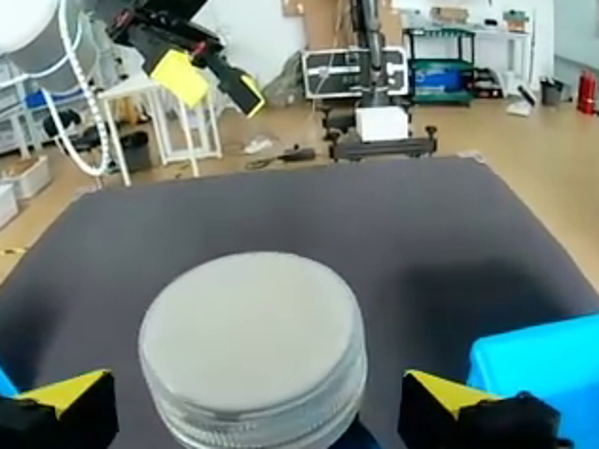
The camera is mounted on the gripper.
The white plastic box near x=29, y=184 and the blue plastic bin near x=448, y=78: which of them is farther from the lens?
the blue plastic bin
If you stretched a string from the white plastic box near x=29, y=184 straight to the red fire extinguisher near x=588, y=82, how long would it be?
5.207 metres
